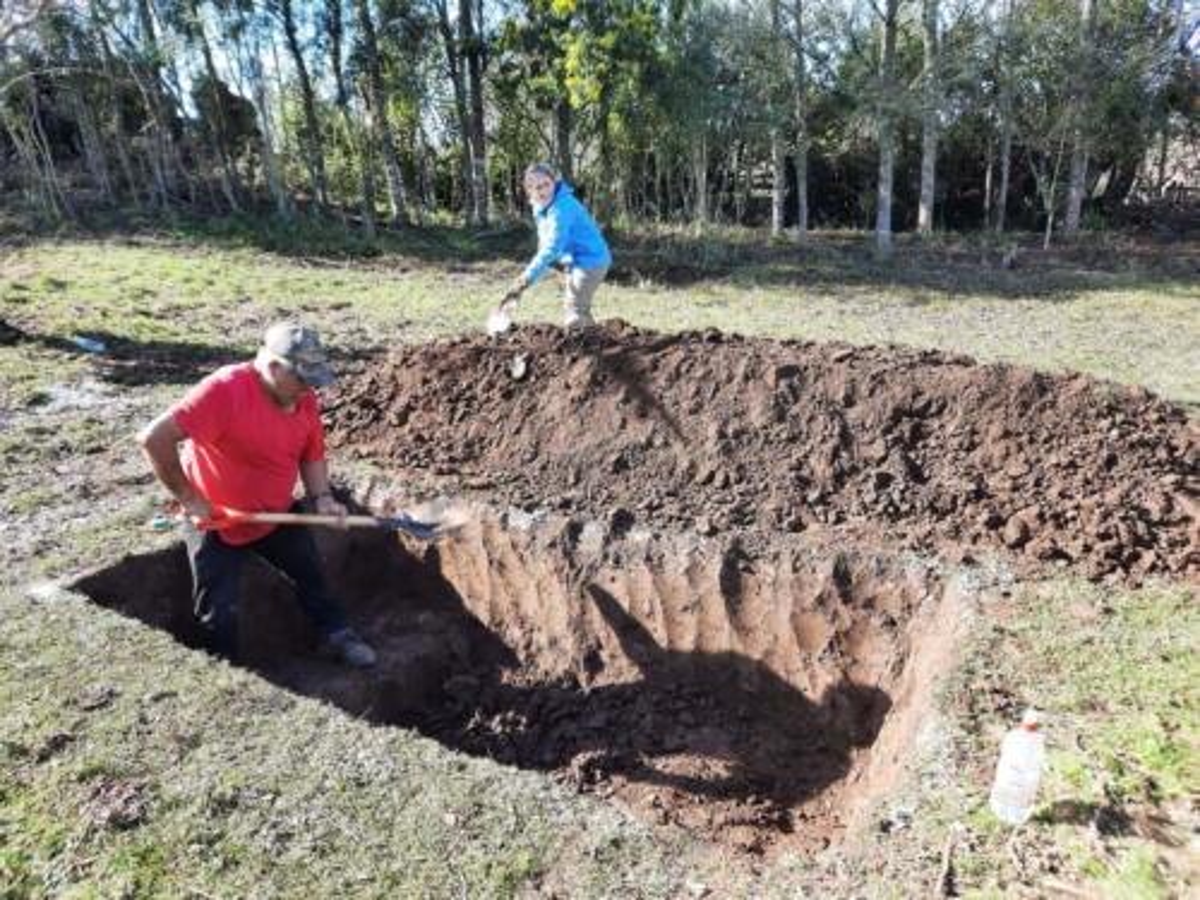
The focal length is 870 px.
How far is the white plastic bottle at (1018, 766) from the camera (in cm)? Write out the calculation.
Edges: (1033, 709), (1007, 823)
Actual span ~ 39.8 cm
Span in the image = sqrt((1033 - 1007)**2 + (823 - 709)**2) = 117 px
Depth = focal length * actual span / span in the image = 870 * 39.8 / 117 = 295.9 cm
